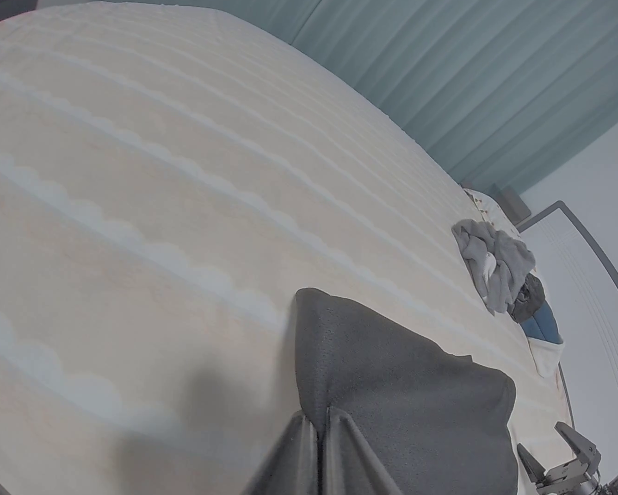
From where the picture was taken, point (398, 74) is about 1.15m away.
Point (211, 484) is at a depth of 0.07m.
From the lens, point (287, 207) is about 0.20m away.
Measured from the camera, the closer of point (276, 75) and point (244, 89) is point (244, 89).
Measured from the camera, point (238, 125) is 0.24m away.
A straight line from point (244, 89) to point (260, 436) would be 0.39m long.
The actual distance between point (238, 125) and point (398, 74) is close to 1.35m.
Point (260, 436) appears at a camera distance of 0.09m.
